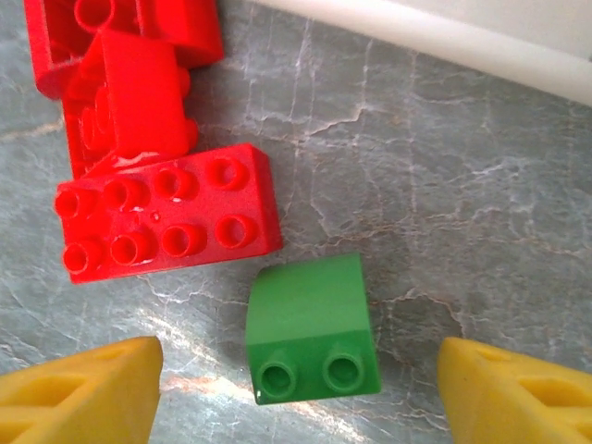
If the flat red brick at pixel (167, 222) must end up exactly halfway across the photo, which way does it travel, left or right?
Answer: Right
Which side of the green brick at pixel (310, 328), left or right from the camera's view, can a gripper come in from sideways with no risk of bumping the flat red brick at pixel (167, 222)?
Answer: Right
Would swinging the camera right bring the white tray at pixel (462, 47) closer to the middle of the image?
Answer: Yes
